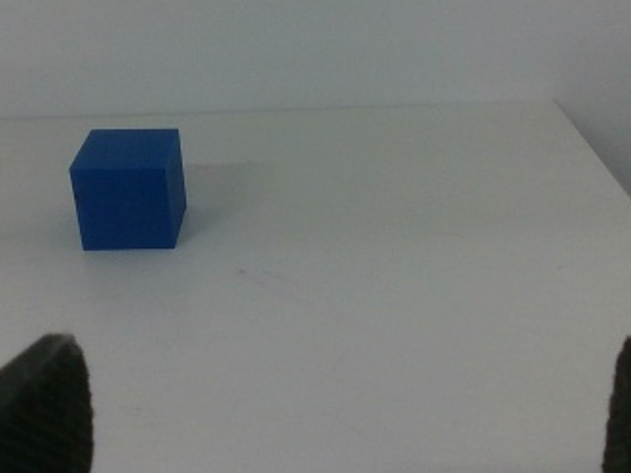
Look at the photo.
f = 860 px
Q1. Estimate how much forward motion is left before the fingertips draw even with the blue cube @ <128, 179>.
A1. 0.323 meters from the fingertips.

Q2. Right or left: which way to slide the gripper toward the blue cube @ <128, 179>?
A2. Left, I think.

